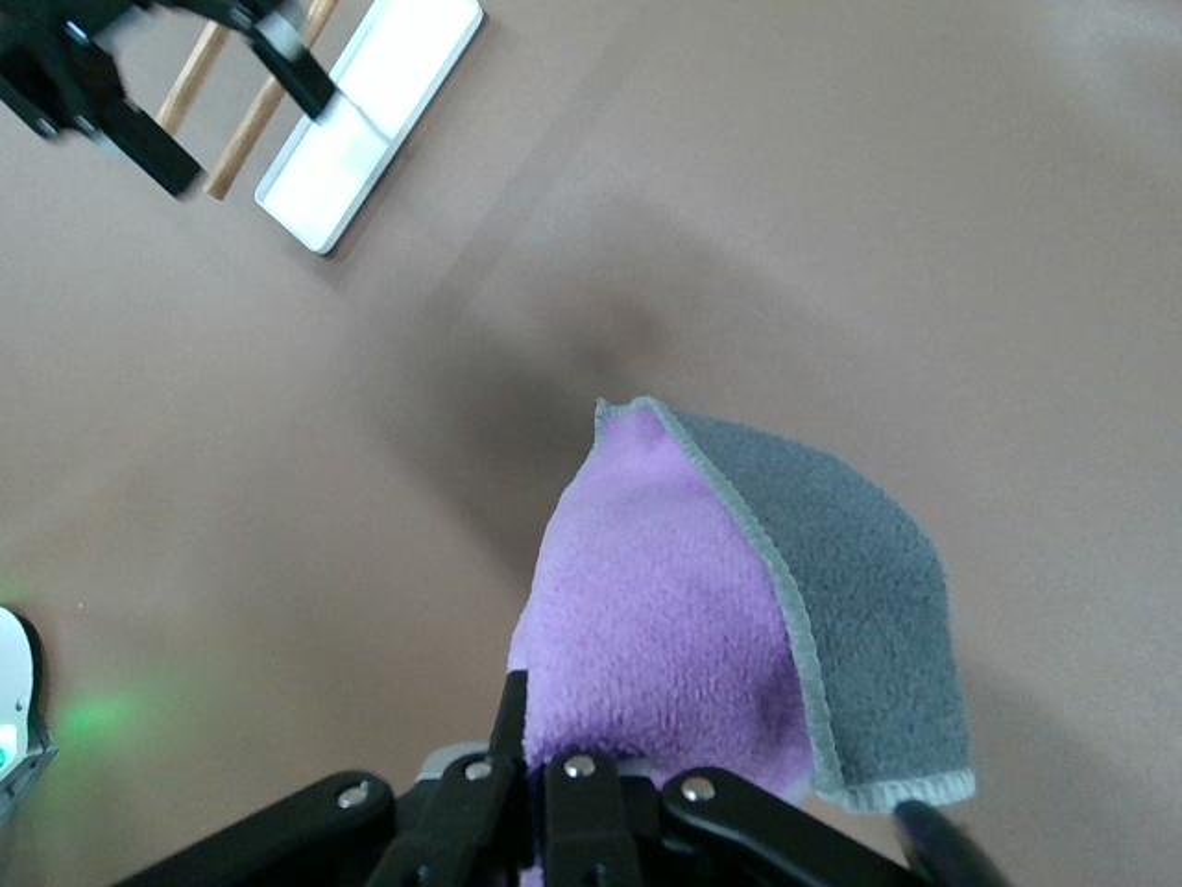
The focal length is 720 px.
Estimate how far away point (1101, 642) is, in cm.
36.0
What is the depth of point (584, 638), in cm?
14.6
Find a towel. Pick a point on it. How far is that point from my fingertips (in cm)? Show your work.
Where the fingertips would meet: pixel (548, 706), depth ≈ 16.4 cm
Towel: pixel (735, 610), depth ≈ 15.0 cm
Ahead = object depth - fingertip depth = 15.0 - 16.4 = -1.4 cm
Right of the fingertips ≈ 4.0 cm
Down from the fingertips ≈ -2.5 cm
Distance = sqrt(ahead^2 + right^2 + down^2) = sqrt((-1.4)^2 + 4.0^2 + (-2.5)^2) = 4.9 cm
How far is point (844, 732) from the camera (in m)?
0.15
